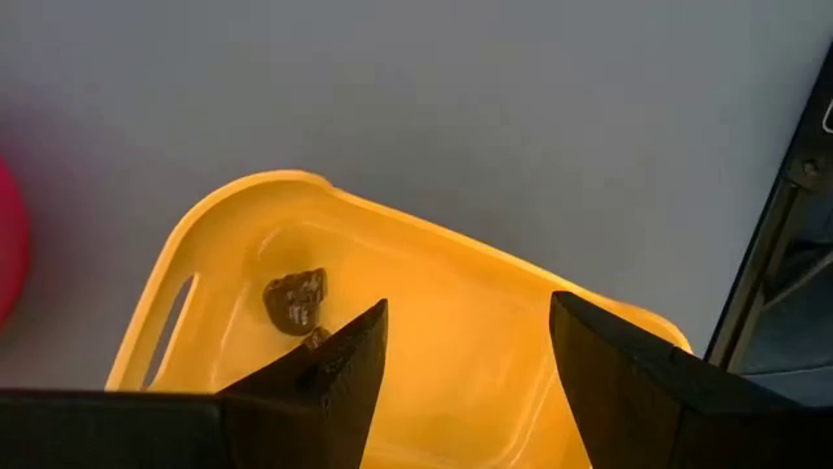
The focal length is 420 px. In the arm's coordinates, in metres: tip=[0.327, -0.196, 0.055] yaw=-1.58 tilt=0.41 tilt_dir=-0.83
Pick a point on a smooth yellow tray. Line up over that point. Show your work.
Smooth yellow tray: at (430, 279)
Where the gripper would land: (403, 278)
Gap right in the image: about 0.011 m
Gap up in the image: about -0.001 m
Image right, in the arm's axes = (cos(yaw), sin(yaw)) = (cos(-1.58), sin(-1.58)) = (-0.009, -1.000)
Image up, in the arm's axes = (-sin(yaw), cos(yaw)) = (1.000, -0.009)
Move = gap right * image right + gap up * image up = 0.011 * (-0.009, -1.000) + (-0.001) * (1.000, -0.009) = (-0.001, -0.011) m
Goal = tip + move = (0.327, -0.196) + (-0.001, -0.011) = (0.326, -0.207) m
Distance to move = sqrt((-0.001)^2 + (-0.011)^2) = 0.011 m
Lined up to begin with (within 0.02 m)? 0.011 < 0.02, so yes
